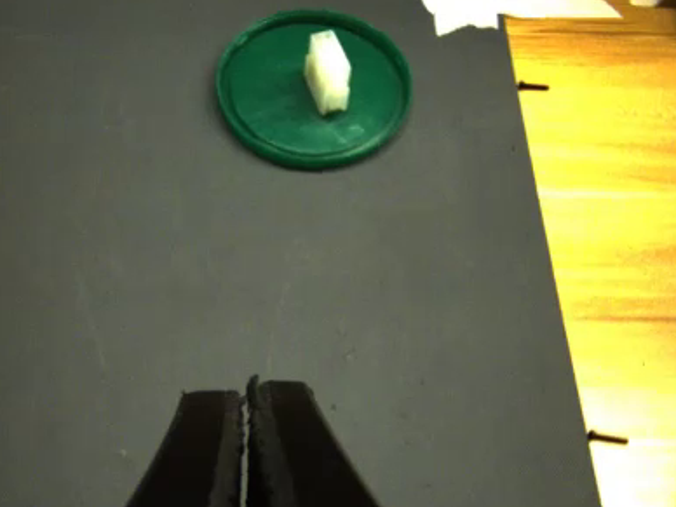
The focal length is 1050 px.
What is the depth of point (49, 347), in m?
0.346
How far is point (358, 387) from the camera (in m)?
0.347
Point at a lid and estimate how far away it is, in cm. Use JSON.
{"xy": [265, 89], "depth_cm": 40.0}
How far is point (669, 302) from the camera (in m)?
0.375
